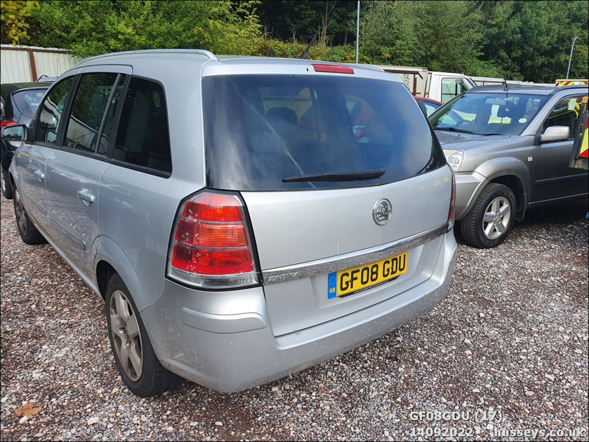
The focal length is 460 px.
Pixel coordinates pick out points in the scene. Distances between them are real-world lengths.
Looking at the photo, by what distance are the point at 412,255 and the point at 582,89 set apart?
189 inches

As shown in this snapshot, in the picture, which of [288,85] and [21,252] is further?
[21,252]

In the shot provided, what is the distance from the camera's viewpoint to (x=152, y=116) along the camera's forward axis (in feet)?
7.31

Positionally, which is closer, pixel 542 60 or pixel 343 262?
pixel 343 262

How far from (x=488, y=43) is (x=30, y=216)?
145ft

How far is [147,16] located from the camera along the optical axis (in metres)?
14.5

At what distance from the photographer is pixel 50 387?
8.52 feet

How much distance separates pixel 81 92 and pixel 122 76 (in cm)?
70

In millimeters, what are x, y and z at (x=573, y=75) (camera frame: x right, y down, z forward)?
(28885, -15054, 48125)

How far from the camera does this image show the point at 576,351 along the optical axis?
3109mm

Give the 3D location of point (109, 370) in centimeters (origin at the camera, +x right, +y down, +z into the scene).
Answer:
(-110, 89, 276)

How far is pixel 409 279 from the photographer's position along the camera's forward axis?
254cm

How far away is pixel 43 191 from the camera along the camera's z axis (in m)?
3.46

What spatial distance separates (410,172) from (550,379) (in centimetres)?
156

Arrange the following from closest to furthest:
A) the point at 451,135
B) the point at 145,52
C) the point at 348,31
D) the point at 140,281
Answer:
the point at 140,281, the point at 145,52, the point at 451,135, the point at 348,31

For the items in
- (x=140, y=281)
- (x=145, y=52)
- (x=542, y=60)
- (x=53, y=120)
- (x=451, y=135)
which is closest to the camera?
(x=140, y=281)

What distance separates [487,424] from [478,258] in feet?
8.31

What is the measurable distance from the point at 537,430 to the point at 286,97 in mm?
2109

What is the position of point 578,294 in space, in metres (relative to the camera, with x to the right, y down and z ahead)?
(2.42, 0.62, 3.96)

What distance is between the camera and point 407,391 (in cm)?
265

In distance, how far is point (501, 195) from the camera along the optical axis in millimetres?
4977

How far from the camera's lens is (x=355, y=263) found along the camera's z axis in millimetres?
2203

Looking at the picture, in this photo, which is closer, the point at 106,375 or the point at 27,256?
the point at 106,375
